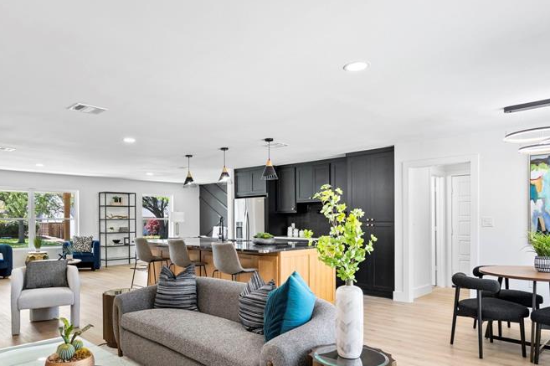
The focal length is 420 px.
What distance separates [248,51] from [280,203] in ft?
20.1

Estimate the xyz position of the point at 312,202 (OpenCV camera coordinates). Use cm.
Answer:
(73, 41, 844)

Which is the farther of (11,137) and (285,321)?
(11,137)

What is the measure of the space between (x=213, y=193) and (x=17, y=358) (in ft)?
33.3

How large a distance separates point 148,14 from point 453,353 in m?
3.76

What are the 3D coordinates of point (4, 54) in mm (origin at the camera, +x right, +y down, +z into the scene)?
(-1842, -873, 2788)

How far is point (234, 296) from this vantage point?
11.2ft

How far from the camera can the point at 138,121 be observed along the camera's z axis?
4.78 metres

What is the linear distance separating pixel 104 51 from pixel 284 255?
10.5 feet

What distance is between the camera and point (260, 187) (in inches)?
353

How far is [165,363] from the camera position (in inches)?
117

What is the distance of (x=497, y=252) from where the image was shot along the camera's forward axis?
5571mm

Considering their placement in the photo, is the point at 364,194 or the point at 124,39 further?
the point at 364,194

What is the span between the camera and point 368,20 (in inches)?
99.7

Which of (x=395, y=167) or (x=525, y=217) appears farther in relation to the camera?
(x=395, y=167)

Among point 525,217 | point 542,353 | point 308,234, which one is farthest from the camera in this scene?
point 525,217

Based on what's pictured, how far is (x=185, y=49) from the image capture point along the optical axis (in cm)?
285

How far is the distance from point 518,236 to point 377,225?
1987mm

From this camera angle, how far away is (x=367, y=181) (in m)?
7.06

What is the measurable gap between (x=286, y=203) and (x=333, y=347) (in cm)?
648

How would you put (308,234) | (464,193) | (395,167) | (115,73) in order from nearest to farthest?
(308,234), (115,73), (395,167), (464,193)

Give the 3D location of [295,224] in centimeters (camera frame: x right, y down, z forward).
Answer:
(42, 91, 890)

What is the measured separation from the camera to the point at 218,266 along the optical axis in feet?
16.8
